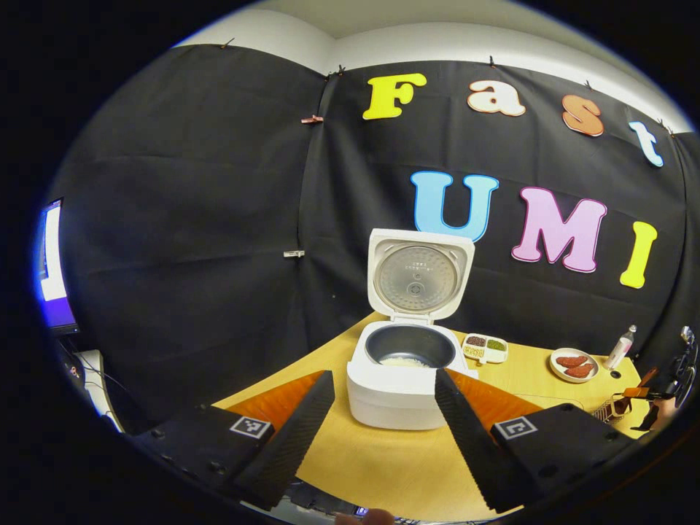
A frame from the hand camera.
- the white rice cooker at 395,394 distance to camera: 29.0 centimeters
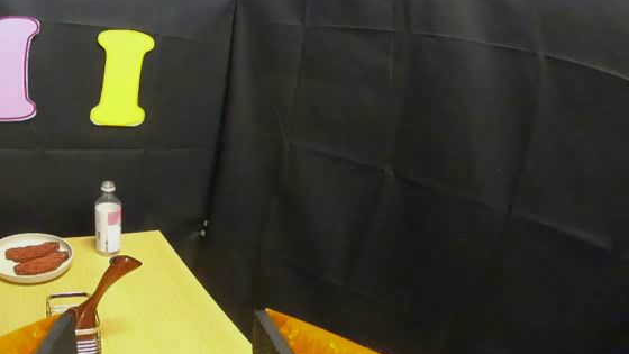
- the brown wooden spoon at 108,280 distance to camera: 42.4 centimeters
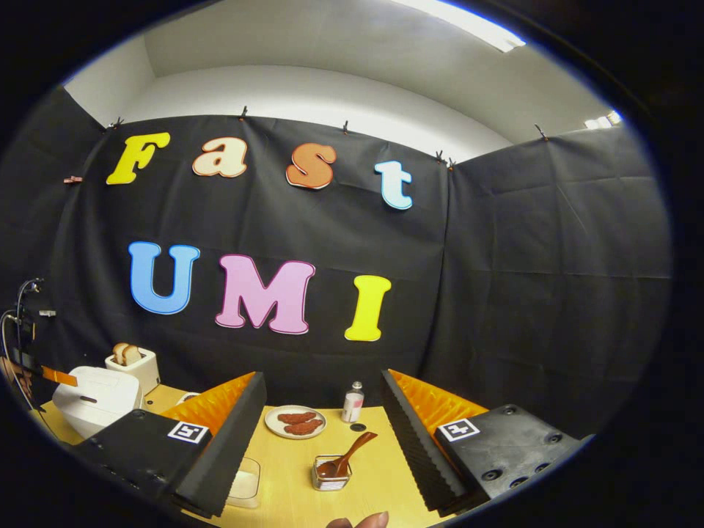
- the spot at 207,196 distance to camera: 76.4 centimeters
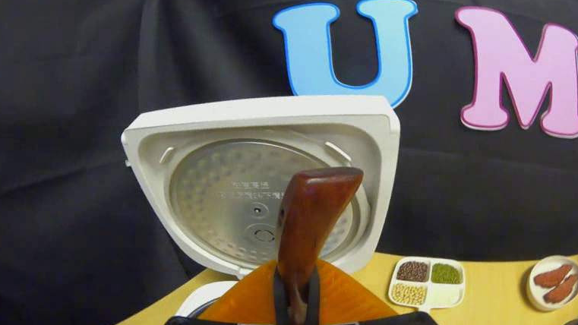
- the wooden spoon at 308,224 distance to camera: 9.7 centimeters
